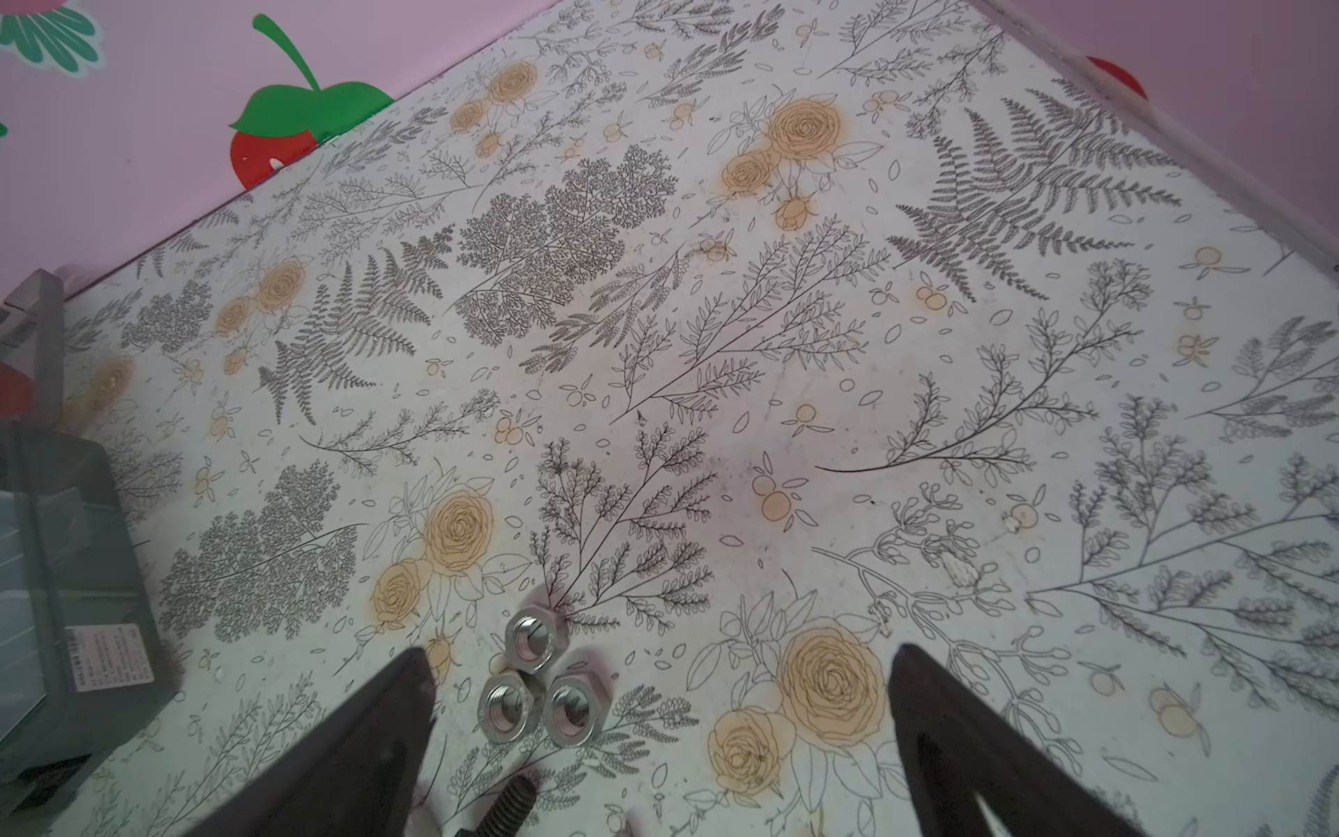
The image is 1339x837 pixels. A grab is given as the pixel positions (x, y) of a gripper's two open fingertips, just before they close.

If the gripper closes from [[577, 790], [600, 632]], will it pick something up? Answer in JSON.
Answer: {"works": true}

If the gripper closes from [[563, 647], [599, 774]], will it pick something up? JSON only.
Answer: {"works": false, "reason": "blocked"}

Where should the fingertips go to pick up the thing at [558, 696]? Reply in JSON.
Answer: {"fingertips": [[557, 774], [609, 648]]}

